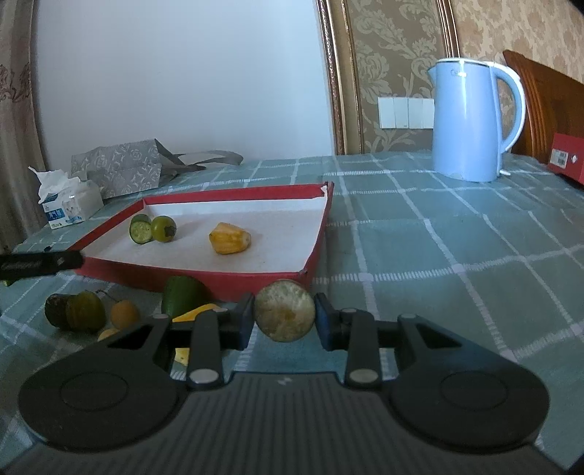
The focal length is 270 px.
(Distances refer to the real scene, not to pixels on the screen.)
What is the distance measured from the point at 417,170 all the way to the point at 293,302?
18.56 inches

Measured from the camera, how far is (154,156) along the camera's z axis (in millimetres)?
552

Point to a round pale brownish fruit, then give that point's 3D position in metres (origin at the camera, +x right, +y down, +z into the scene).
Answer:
(284,311), at (0.000, 0.035, 0.118)

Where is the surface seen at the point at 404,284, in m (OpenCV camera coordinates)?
(0.100, 0.043, 0.209)

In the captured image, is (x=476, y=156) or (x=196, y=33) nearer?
(x=476, y=156)

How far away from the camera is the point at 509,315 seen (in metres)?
0.149

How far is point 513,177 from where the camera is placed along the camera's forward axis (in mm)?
408

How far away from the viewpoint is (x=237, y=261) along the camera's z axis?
10.72 inches

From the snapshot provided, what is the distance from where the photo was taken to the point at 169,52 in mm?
681

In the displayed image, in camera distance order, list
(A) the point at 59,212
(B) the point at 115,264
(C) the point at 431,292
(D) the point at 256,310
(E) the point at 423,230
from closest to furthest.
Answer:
(D) the point at 256,310 → (C) the point at 431,292 → (B) the point at 115,264 → (E) the point at 423,230 → (A) the point at 59,212

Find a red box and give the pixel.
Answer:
[565, 157]

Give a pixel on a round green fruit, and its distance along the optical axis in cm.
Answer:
[164,228], 31.2 cm

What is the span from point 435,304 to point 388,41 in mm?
705

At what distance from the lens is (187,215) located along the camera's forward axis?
1.308 feet

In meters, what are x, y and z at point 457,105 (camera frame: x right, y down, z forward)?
(0.313, -0.231, 0.381)

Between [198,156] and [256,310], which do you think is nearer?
[256,310]

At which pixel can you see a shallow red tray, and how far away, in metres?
(204, 272), 0.200 metres

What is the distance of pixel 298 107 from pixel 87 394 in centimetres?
82.3

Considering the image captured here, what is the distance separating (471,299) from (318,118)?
706 millimetres

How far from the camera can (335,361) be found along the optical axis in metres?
0.155

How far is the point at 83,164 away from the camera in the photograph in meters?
0.542

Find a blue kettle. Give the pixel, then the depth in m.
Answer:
(471, 121), 0.375 m
